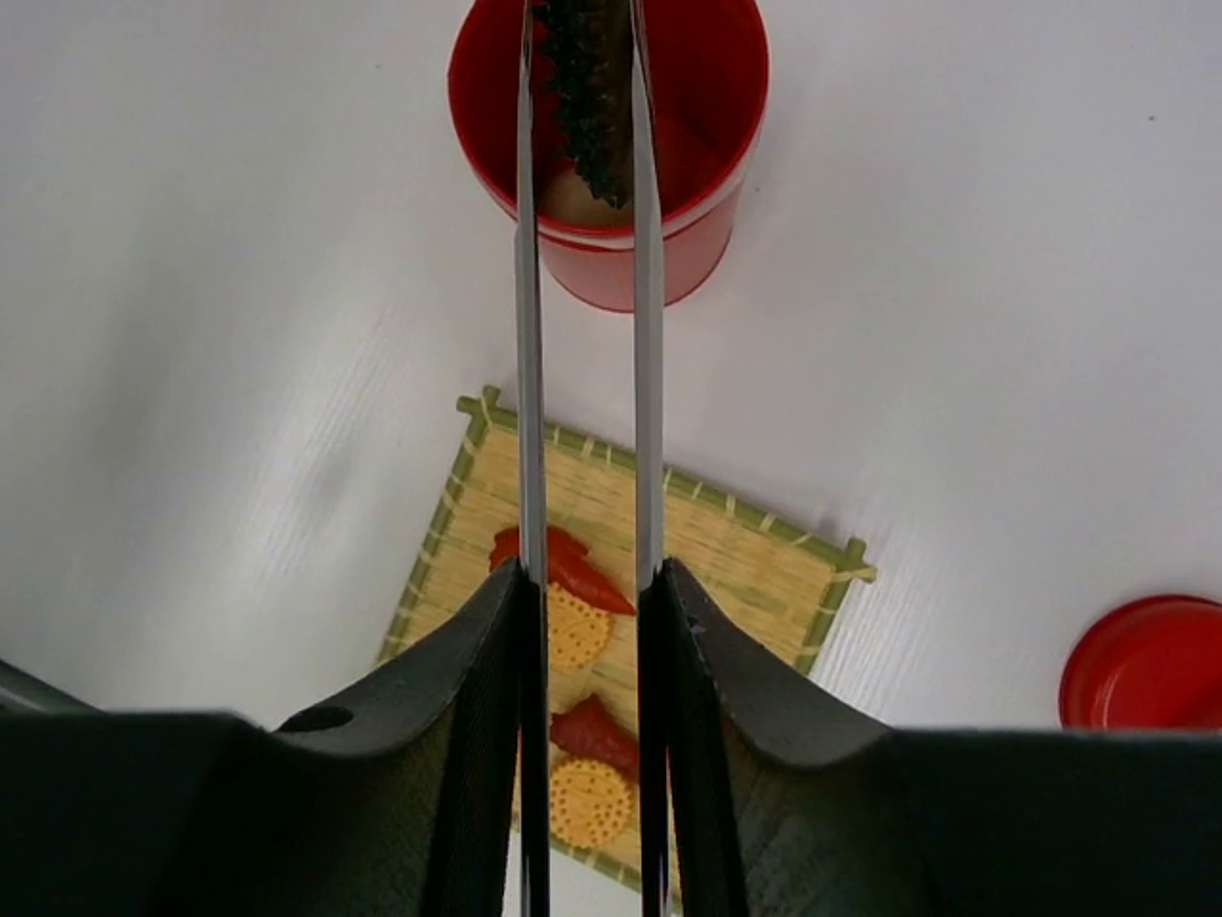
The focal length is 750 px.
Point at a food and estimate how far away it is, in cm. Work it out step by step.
Pixel: (592, 793)
Endpoints: (591, 761), (591, 847)
Size in the image = 847 - 761 = 86 px
Physical size ~ 4.5 cm
Distance = focal length * physical size / size in the image = 750 * 4.5 / 86 = 39.2 cm
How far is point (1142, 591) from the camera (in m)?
0.375
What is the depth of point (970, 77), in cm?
37.6
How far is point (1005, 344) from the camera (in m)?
0.377
